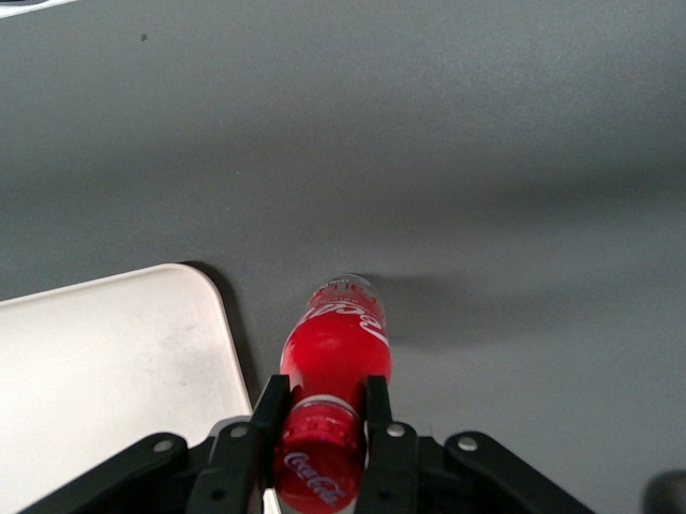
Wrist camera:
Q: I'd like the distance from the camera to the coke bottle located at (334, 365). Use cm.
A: 15
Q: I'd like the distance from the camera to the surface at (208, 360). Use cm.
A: 30
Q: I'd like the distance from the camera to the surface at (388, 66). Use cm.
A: 27
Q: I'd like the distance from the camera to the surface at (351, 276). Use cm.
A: 28
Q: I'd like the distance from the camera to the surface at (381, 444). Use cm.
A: 10
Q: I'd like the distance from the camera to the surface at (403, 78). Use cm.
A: 27
